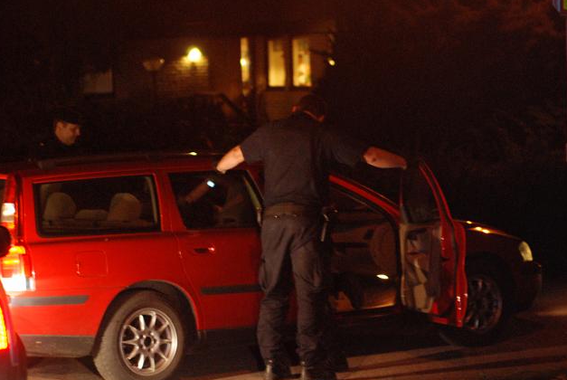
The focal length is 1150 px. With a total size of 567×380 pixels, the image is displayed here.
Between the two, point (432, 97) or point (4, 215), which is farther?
point (432, 97)

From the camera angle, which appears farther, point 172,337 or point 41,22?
point 41,22

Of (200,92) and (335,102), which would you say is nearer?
(335,102)

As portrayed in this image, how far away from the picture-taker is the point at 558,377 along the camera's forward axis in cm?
719

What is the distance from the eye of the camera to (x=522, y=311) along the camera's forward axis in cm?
991

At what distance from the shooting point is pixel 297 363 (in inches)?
350

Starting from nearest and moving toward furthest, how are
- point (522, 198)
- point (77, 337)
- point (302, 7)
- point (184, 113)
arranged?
point (77, 337) < point (522, 198) < point (184, 113) < point (302, 7)

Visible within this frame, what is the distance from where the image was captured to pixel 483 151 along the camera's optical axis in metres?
18.6

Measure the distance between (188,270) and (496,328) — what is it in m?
2.76

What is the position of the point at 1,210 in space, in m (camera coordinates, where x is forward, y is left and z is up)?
(8.04, 1.97, -0.14)

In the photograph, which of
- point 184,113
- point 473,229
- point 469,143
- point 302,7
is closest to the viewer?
point 473,229

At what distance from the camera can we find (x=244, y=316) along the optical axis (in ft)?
27.3

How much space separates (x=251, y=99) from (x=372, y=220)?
2007 cm

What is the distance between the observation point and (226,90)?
31.3m

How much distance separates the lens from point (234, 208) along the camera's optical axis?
858 cm

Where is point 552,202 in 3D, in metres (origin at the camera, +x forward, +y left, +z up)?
(13.85, -3.24, -0.15)

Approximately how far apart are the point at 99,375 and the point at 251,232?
62.6 inches

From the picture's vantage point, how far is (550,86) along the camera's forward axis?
64.2 feet

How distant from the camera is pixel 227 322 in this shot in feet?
27.2

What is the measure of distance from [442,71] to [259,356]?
11.3 m

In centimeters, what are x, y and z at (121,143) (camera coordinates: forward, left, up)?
(1568, 220, 63)

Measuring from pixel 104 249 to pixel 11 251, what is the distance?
2.07 feet

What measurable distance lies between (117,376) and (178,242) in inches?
40.4
